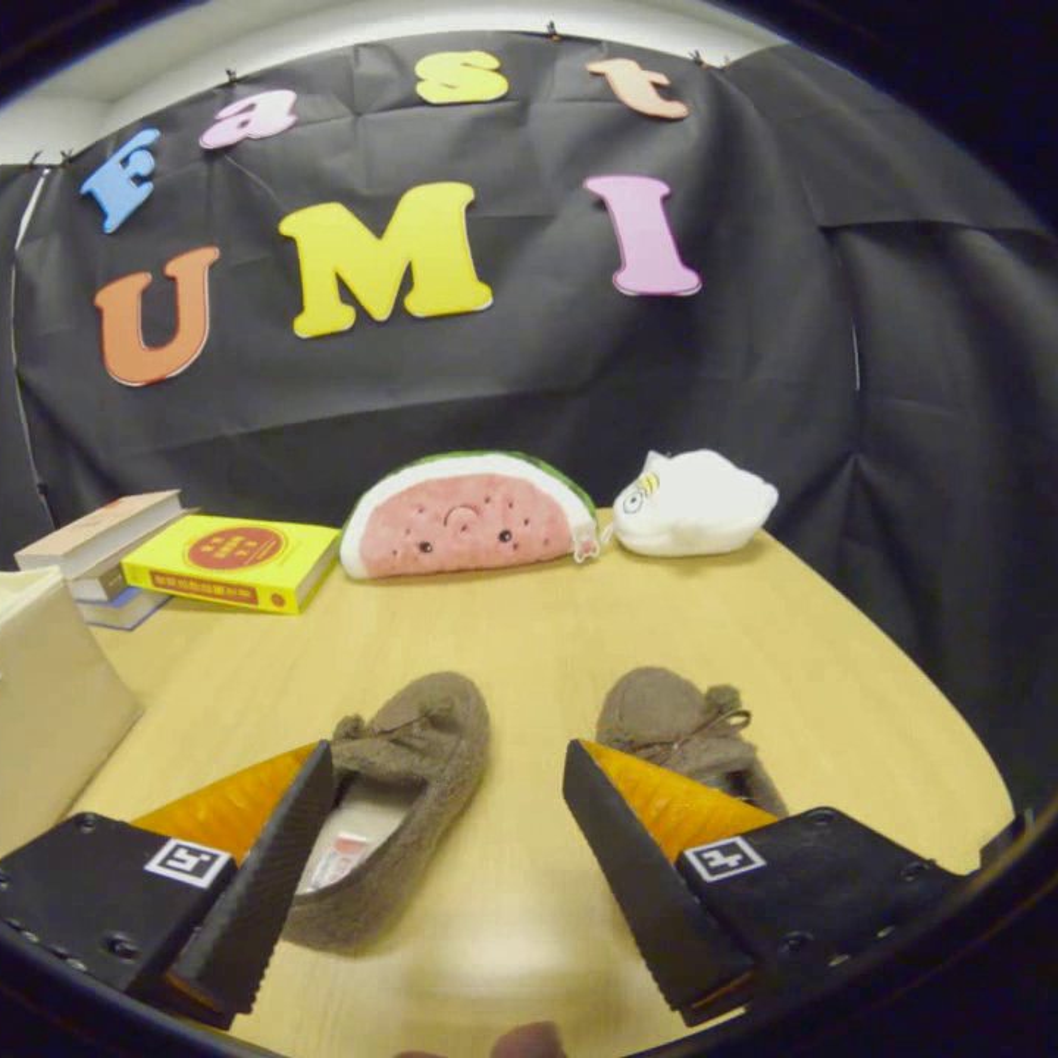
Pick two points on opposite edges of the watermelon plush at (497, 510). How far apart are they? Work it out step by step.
Physical span ≈ 28.4 cm
Endpoints: (347, 524), (584, 503)
Span in pixels = sqrt((584 - 347)^2 + (524 - 503)^2) = 238 px
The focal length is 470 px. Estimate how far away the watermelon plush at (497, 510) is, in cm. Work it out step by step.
Depth = focal length * physical span / span in pixels = 470 * 28.4 / 238 = 56.1 cm
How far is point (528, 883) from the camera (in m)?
0.193
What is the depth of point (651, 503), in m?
0.525
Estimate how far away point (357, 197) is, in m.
0.631
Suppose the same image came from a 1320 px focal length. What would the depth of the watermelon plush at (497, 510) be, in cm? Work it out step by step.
Depth = focal length * physical span / span in pixels = 1320 * 28.4 / 238 = 157.5 cm
